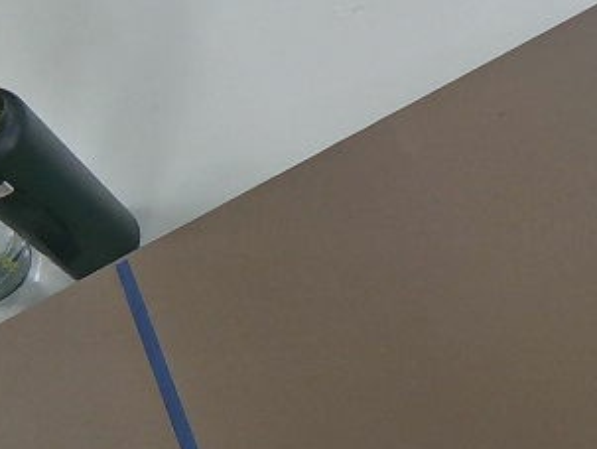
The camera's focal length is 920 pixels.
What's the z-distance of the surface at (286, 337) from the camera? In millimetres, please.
Maybe 582 millimetres.
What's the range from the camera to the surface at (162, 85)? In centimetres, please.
85.1 centimetres or so.
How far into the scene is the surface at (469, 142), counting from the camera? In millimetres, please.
Roughly 608 millimetres from the viewpoint.
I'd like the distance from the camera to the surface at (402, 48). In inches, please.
Maybe 31.2 inches.
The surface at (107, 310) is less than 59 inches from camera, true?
yep
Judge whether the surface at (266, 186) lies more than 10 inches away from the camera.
yep
